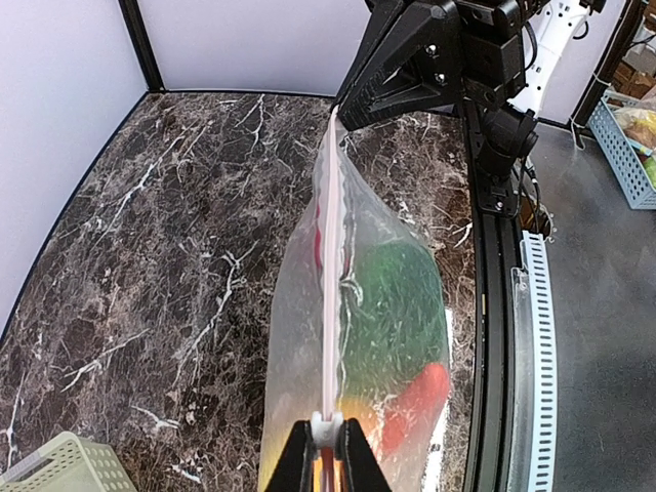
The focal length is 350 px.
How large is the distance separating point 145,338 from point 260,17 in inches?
24.49

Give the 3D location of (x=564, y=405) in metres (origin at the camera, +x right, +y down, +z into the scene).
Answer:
(0.322, 0.207, 0.352)

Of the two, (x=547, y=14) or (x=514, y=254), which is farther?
(x=514, y=254)

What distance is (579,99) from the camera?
0.58m

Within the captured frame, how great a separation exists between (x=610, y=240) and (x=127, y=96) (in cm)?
104.2

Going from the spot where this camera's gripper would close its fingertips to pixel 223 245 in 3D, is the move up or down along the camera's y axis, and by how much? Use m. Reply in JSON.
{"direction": "up", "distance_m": 0.057}

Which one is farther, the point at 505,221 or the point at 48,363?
the point at 505,221

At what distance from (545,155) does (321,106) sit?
1.515ft

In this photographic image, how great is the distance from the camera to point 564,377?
37.2cm

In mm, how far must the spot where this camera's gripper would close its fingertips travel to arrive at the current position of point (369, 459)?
26

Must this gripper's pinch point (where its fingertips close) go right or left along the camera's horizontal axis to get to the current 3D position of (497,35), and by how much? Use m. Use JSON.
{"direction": "right", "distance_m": 0.088}

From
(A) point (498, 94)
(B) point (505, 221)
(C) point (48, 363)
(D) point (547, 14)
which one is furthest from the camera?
(B) point (505, 221)

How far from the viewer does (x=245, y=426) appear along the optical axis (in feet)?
1.19

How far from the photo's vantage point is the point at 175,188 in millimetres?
550

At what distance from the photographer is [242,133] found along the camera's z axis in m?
0.61

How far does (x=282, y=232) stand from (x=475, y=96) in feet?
1.17

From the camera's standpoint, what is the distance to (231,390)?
386mm

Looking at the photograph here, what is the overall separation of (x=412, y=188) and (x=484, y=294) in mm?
201

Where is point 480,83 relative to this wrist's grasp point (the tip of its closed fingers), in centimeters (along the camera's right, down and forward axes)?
(8.8, -14.6, 7.6)

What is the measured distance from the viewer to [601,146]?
587mm

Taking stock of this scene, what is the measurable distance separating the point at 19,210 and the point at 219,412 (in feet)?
1.57

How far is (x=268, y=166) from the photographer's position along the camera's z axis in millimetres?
569

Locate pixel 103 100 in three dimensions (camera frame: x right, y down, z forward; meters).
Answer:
(-0.460, -0.311, 0.606)

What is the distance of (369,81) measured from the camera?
16.6 centimetres

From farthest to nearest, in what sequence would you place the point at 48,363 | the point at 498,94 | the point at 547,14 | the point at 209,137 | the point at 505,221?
the point at 209,137 > the point at 505,221 > the point at 48,363 > the point at 547,14 > the point at 498,94

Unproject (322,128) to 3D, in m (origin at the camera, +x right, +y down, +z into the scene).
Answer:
(0.006, -0.216, 0.616)

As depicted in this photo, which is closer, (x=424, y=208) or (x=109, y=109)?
(x=424, y=208)
